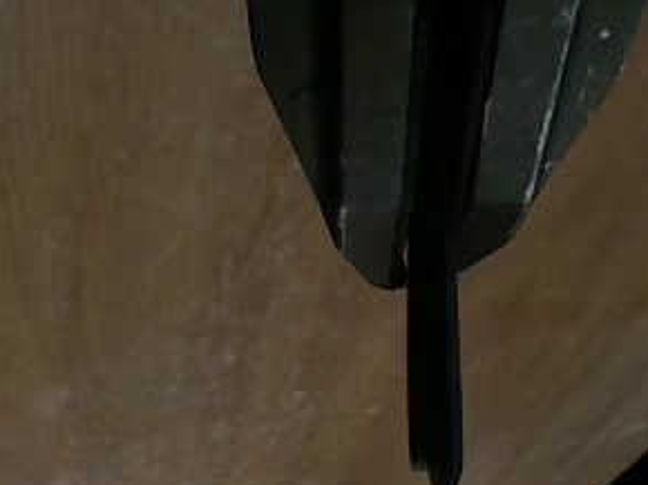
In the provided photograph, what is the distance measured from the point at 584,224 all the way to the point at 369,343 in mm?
132

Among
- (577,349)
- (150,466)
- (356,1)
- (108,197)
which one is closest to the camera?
(356,1)

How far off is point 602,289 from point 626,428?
1.273 ft

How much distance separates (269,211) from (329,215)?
0.270 metres

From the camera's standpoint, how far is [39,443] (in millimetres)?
439

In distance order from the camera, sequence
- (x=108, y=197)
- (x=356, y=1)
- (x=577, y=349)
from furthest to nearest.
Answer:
1. (x=577, y=349)
2. (x=108, y=197)
3. (x=356, y=1)

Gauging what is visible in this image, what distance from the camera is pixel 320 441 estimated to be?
1.909 feet

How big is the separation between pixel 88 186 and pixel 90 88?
0.144 feet

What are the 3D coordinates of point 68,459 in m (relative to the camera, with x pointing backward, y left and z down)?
(-0.466, 0.139, 0.116)

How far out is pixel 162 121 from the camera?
11.74 inches

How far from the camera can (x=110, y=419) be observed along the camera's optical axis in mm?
449

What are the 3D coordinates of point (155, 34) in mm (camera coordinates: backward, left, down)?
(-270, 50, -60)

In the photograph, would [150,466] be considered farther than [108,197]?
Yes

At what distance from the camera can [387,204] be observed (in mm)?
86

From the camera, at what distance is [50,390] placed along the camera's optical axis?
40.3 cm

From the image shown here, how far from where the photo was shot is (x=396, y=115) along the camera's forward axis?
0.078 metres

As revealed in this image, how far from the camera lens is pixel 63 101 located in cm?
27.5

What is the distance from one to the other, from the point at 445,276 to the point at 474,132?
1.5 cm

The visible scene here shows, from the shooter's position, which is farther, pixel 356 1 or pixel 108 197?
pixel 108 197

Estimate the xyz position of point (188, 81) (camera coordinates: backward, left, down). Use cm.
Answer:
(-28.9, 4.3, -5.0)

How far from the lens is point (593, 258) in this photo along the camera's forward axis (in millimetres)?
515

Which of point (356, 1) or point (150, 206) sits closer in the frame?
point (356, 1)
